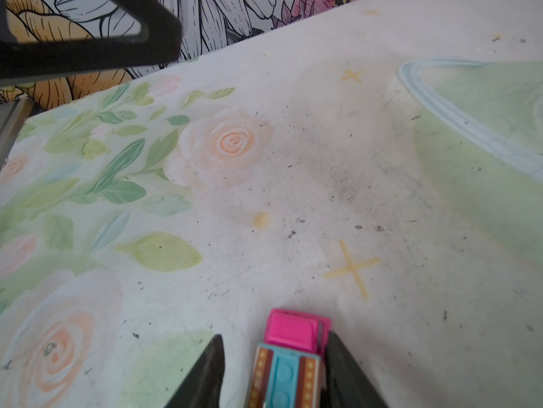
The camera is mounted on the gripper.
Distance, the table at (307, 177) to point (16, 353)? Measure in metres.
Close to 0.21 m.

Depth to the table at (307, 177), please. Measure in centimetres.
The depth is 17 cm.

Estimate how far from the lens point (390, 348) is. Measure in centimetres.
I'd estimate 10 cm.

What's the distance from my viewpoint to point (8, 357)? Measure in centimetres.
Depth: 13 cm.

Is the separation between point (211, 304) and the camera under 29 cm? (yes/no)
Yes.

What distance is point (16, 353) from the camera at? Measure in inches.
The depth is 5 in.

